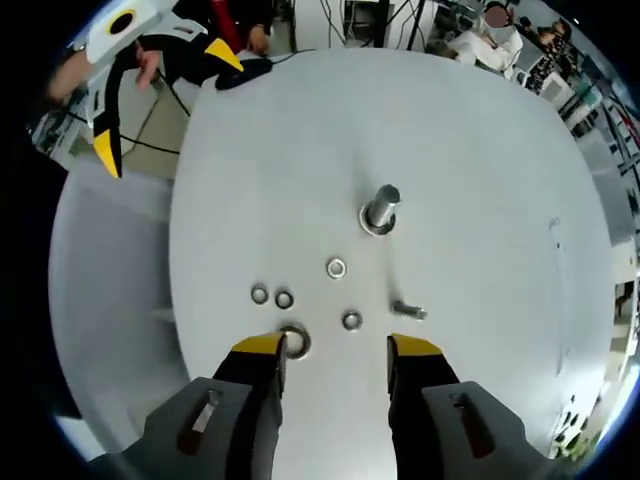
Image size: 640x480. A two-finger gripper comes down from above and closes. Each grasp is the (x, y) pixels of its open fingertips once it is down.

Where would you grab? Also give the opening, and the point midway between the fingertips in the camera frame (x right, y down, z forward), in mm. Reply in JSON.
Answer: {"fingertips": [[361, 197], [402, 222]], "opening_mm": 41, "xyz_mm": [47, -30, 175]}

